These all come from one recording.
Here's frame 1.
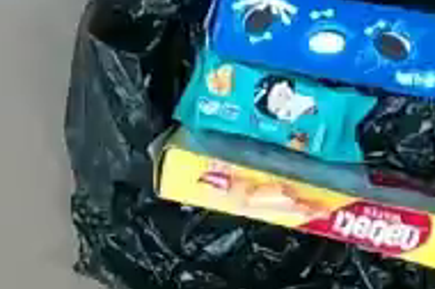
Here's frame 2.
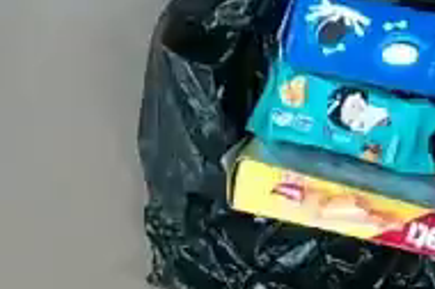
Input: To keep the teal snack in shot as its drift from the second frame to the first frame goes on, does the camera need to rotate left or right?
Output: left
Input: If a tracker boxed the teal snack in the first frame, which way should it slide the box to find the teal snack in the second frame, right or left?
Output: right
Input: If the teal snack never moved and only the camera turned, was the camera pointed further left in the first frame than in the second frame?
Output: no
